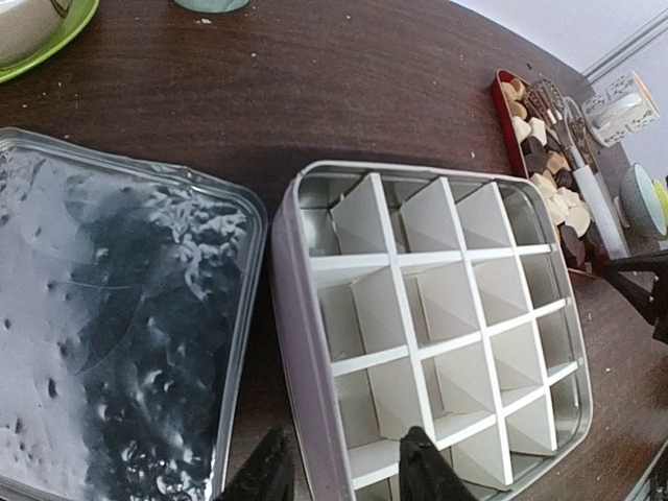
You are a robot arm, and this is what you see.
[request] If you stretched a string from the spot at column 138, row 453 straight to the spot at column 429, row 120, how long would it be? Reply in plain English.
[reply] A straight line from the spot at column 138, row 453 to the spot at column 429, row 120 would be 12.2 in long.
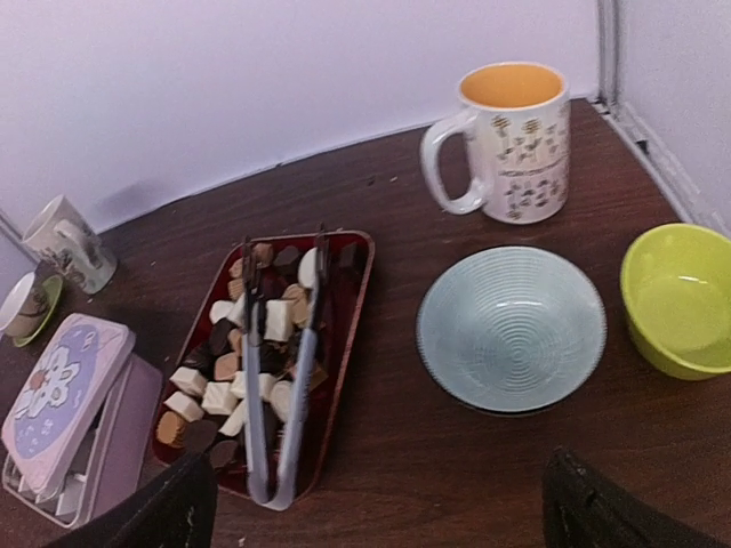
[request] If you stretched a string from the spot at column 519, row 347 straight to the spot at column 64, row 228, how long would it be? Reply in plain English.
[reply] A straight line from the spot at column 519, row 347 to the spot at column 64, row 228 would be 20.7 in long.
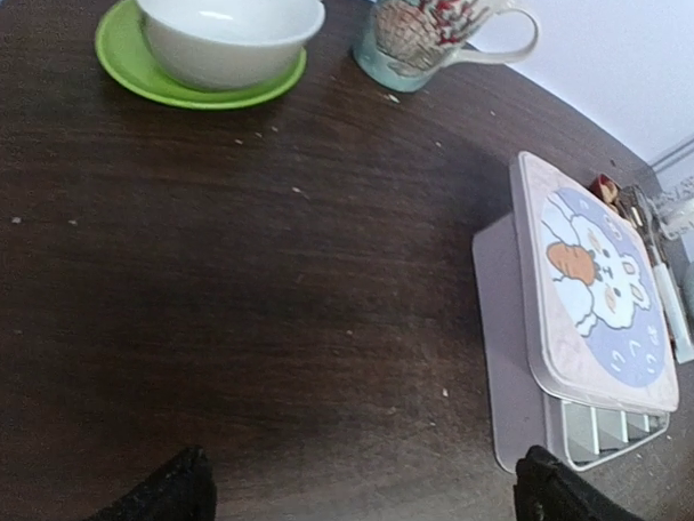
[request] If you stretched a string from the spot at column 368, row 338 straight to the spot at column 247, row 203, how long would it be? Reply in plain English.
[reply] A straight line from the spot at column 368, row 338 to the spot at column 247, row 203 would be 4.0 in long.
